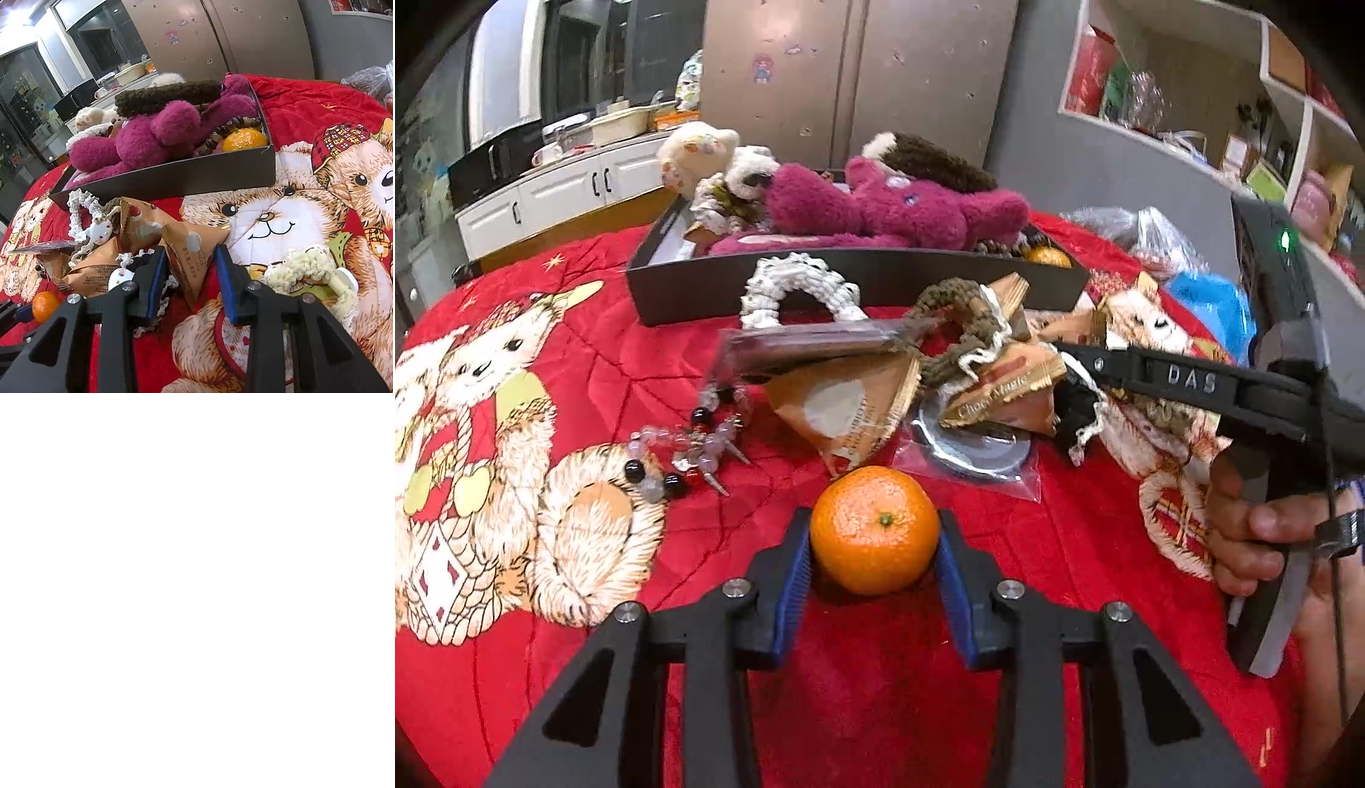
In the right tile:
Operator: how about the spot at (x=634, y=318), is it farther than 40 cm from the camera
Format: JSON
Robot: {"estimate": false}
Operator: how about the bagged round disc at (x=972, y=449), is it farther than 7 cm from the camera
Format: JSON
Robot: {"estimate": true}
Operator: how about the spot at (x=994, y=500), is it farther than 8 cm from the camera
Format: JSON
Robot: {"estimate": true}
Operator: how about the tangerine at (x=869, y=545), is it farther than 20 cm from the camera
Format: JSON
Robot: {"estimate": false}
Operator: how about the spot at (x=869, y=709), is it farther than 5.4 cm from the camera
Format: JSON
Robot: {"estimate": true}
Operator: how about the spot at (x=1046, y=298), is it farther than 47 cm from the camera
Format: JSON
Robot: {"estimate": false}
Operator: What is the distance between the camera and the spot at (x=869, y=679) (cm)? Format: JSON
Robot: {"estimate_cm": 9.5}
